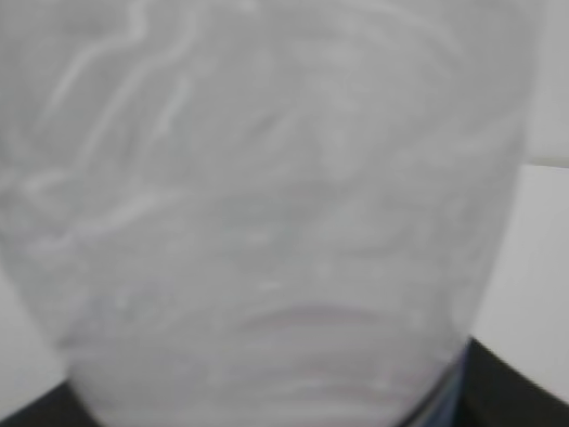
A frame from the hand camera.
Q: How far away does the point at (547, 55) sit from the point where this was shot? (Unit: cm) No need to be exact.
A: 40 cm
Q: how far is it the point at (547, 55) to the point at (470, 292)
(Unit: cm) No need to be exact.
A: 20 cm
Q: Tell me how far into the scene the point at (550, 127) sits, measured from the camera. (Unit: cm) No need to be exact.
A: 44 cm
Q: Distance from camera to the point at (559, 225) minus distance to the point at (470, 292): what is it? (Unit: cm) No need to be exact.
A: 5 cm
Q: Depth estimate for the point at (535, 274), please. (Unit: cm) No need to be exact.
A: 35 cm
